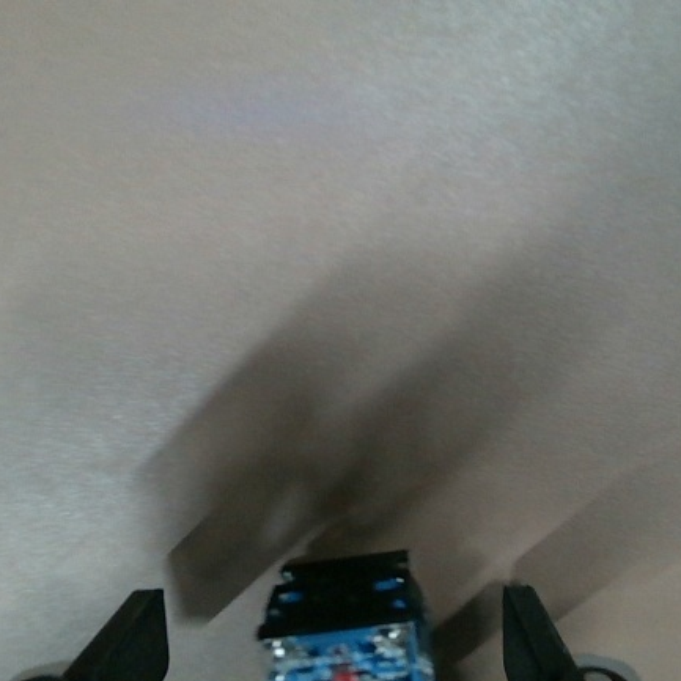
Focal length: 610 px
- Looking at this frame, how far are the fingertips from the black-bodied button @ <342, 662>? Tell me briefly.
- The gap between the jaw tips and the black-bodied button @ <342, 662> is about 4.0 centimeters.
